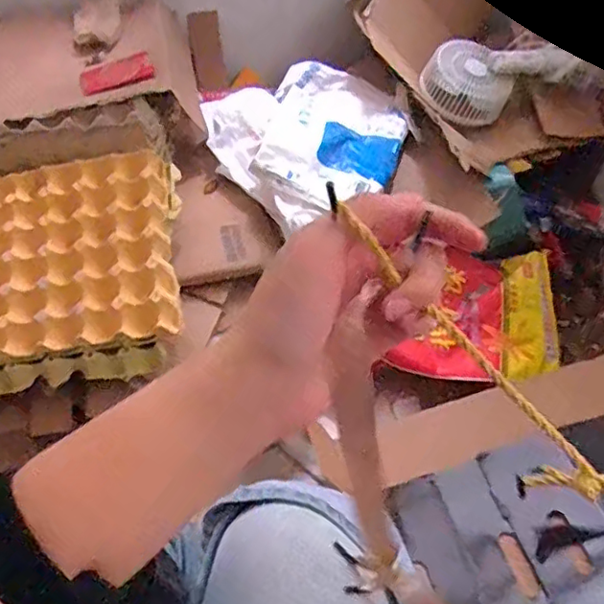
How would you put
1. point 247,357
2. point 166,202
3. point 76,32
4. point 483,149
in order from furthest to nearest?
point 483,149 → point 76,32 → point 166,202 → point 247,357

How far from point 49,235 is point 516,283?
759 millimetres

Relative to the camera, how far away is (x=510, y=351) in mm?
1016

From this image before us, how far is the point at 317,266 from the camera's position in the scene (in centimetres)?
26.0

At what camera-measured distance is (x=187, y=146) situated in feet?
3.338

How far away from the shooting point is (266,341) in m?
0.263

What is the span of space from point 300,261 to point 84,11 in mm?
918

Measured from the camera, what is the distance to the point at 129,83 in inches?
35.37

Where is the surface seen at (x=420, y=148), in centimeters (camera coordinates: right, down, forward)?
(21.3, -27.6, 107.1)

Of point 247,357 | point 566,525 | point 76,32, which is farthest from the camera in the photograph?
point 76,32

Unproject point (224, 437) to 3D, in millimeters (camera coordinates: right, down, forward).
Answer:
(-35, 61, 267)

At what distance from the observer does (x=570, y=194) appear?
1100 mm

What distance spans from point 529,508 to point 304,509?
473mm

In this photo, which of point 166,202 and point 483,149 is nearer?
point 166,202

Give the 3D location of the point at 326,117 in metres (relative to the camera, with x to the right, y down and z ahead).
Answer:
(0.042, -0.321, 1.036)

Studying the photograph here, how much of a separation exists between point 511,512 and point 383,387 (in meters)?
0.302

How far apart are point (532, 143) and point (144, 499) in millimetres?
1021

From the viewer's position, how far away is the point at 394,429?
104.2 cm

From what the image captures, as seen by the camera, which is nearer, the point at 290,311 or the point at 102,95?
the point at 290,311

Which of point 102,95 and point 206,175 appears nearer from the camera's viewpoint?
point 102,95

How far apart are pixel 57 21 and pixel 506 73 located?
2.508ft

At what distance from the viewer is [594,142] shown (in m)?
1.070

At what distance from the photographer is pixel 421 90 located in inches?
42.59
